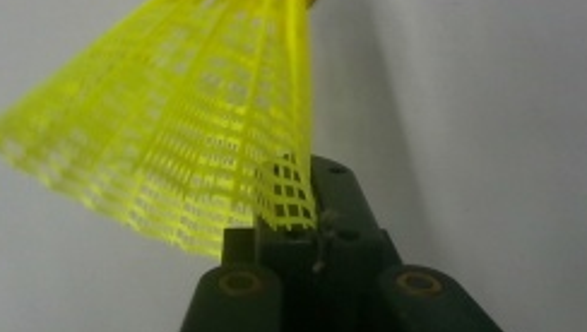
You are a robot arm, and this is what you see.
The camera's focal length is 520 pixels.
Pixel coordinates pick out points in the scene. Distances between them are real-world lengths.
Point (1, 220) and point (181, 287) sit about 0.07 m from each other.
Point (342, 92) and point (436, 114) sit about 0.03 m from each other.
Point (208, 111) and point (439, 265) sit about 0.10 m from each other.
